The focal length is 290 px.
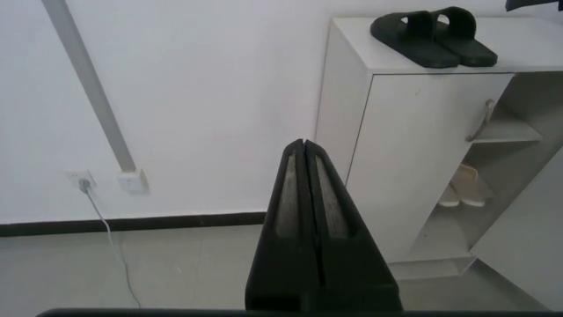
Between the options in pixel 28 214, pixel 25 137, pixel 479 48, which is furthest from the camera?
pixel 28 214

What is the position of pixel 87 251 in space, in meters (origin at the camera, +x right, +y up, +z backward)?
(-0.594, -0.281, -0.879)

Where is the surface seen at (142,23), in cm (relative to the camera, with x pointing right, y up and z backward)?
(-26.1, 26.3, -54.5)

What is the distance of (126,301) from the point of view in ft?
2.588

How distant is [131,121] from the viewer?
0.675 m

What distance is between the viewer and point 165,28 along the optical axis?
555 mm

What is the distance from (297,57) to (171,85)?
0.933ft

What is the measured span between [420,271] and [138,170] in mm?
899

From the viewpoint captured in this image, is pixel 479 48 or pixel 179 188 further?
pixel 179 188

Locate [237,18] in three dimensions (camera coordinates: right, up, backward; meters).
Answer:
(-0.081, 0.278, -0.559)

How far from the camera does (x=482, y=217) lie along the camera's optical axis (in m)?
0.752

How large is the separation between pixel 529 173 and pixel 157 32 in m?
0.842

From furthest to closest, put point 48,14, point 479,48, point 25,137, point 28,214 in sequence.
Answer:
point 28,214 > point 25,137 > point 48,14 > point 479,48

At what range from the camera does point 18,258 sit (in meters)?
0.856

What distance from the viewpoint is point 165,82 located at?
2.047 feet

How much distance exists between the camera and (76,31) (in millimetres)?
542

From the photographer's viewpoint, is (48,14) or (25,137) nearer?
(48,14)

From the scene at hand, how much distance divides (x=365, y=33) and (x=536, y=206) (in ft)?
1.830

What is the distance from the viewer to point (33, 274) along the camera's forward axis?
32.72 inches

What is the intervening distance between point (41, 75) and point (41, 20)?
0.385 ft

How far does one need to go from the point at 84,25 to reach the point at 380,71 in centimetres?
54.4

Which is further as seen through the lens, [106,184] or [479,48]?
[106,184]

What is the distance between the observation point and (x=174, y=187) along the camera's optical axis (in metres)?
0.830
